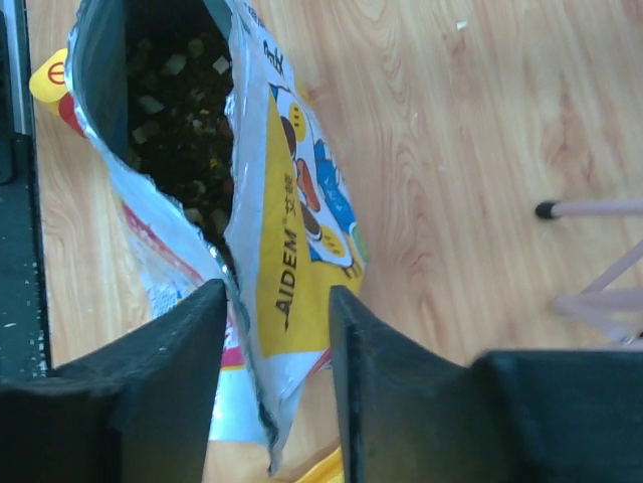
Looking at this photo, would you say the surface at (210, 301) is nearer to the camera than the surface at (569, 417)? Return a boolean.
False
Estimate depth: the surface at (337, 20). Give it in cm.
47.9 cm
Compute the depth of the surface at (0, 134) in camera coordinates. Give it in cm.
40.5 cm
What's the depth of the surface at (435, 148) in this frame (cm)?
46.4 cm
